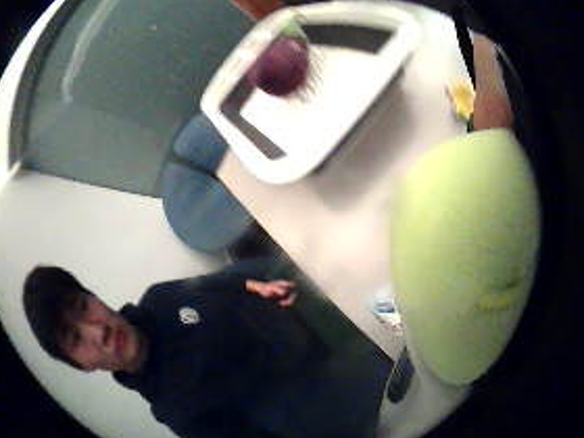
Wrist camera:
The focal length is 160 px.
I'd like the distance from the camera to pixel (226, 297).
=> The depth is 35.7 centimetres.
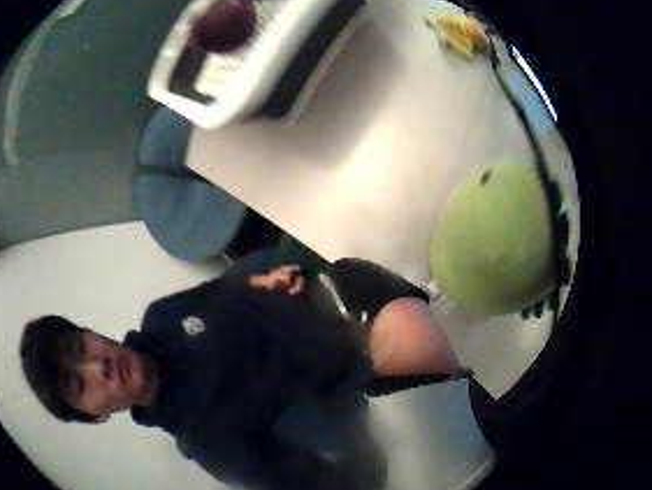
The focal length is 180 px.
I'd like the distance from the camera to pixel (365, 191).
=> The depth is 20.5 centimetres.
